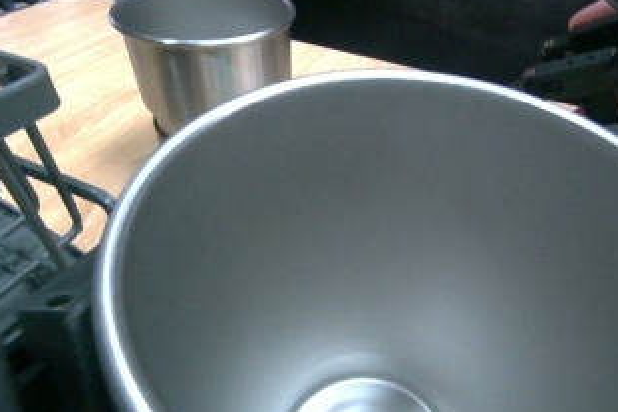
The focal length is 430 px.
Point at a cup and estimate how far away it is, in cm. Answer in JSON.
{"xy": [203, 28], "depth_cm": 22.5}
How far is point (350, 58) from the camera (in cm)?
35.2
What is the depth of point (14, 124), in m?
0.10
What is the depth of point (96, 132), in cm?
26.2
